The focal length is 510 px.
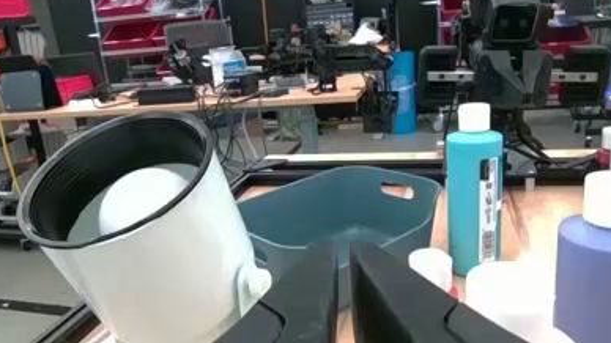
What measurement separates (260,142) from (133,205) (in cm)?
363.4

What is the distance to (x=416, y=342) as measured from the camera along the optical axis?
6.4 centimetres

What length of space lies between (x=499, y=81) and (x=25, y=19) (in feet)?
9.467

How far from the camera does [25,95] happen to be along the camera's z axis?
246.9cm

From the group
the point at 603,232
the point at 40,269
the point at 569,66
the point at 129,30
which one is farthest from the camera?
the point at 129,30

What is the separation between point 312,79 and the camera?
2.365 metres

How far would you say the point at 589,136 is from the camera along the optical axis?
3817 mm

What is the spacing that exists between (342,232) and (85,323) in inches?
11.63

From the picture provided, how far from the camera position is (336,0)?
15.173ft

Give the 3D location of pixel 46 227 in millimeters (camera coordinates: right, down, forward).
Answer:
(-140, 30, 271)

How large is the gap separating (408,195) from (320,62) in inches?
62.73

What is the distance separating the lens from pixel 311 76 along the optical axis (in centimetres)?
238.8

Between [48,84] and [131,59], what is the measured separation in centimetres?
280.7

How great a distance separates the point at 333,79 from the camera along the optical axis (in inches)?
86.80

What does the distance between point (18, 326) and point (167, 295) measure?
219.8 centimetres

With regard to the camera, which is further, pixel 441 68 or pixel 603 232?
pixel 441 68

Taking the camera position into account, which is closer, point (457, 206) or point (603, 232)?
point (603, 232)

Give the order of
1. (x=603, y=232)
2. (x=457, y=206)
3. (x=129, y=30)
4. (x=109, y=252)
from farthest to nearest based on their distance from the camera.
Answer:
(x=129, y=30)
(x=457, y=206)
(x=603, y=232)
(x=109, y=252)

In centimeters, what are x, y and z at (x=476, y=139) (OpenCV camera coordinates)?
(15.2, -2.9, 45.7)

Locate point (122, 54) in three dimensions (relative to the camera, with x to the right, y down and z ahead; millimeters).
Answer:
(-1818, -1161, 5009)

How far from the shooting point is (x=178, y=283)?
0.260 m

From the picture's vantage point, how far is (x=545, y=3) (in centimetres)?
52.5

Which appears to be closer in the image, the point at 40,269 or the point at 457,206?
the point at 457,206
